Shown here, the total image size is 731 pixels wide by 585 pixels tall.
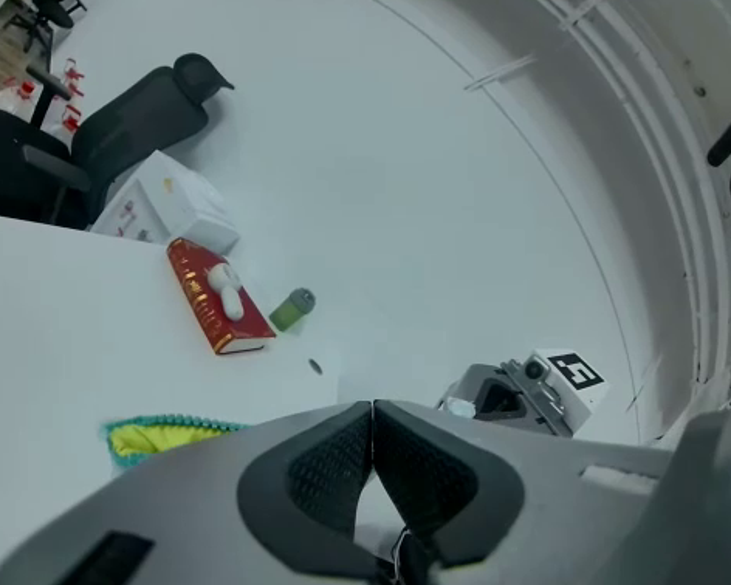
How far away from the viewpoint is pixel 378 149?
2.829ft

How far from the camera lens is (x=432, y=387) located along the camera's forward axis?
0.952 m

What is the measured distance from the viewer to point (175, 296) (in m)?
0.396

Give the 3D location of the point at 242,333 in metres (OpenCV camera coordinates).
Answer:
(-0.247, 0.083, 0.440)

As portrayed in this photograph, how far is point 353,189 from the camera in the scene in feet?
2.845

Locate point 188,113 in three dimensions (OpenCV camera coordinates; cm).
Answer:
(-67.6, -66.4, 62.7)

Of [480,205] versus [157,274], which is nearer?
[157,274]

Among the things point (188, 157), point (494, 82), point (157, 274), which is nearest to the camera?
point (157, 274)

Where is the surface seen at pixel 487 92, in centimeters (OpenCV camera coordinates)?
(61.6, -102.8, 88.1)

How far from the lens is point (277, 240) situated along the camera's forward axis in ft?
2.821

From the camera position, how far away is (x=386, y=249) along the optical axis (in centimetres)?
89.4

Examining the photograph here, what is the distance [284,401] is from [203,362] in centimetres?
20.5

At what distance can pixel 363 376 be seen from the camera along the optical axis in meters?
0.923

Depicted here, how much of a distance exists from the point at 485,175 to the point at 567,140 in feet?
2.513

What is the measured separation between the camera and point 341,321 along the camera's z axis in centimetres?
90.2

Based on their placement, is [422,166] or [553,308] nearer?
[422,166]

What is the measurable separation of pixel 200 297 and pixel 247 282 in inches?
18.40

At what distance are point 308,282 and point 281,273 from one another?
114 millimetres

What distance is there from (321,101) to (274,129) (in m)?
0.235

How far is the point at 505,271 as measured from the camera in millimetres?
942

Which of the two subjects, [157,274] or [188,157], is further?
[188,157]

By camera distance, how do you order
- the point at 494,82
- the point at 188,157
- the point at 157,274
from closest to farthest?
1. the point at 157,274
2. the point at 188,157
3. the point at 494,82

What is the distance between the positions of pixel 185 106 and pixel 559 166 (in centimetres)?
178.3
